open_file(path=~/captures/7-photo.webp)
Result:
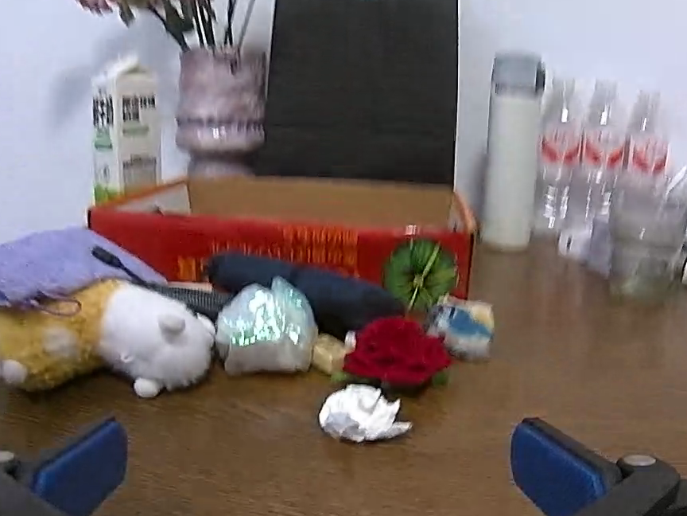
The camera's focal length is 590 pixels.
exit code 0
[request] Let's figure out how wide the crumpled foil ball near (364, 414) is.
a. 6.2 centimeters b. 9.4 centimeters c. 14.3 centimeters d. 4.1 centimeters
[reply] d.
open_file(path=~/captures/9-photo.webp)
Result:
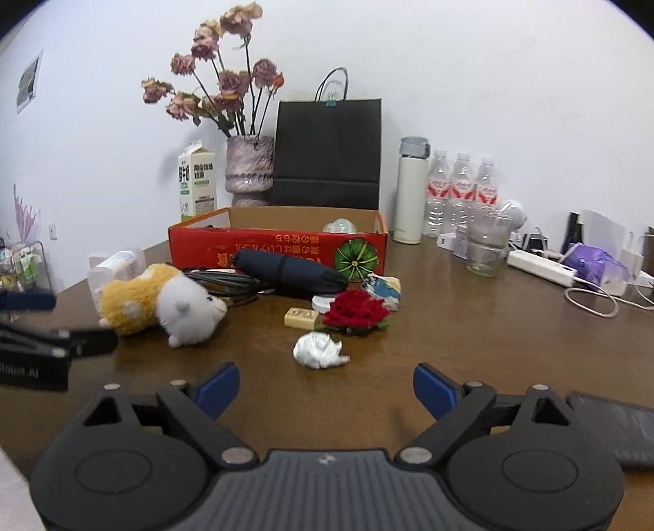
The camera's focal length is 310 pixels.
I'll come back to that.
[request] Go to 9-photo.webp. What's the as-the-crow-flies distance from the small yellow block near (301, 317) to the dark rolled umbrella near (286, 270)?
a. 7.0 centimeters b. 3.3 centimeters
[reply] a.
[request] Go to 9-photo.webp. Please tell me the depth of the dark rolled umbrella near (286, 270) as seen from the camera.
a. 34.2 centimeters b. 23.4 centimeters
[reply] a.
